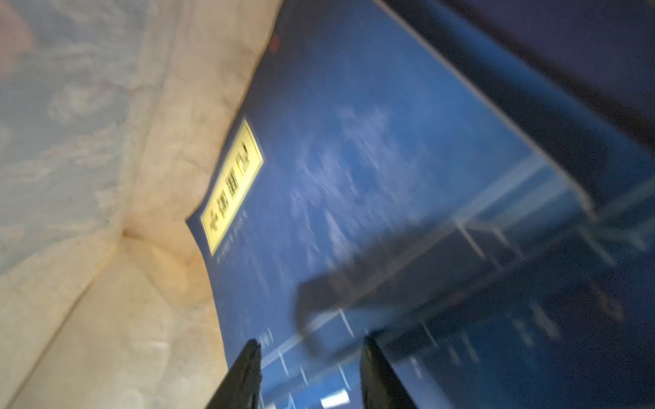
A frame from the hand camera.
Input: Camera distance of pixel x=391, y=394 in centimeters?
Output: Somewhere near 7.0 cm.
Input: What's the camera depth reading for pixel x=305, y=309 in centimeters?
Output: 11.1 cm from the camera.
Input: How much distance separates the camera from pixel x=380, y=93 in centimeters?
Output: Depth: 8.4 cm.
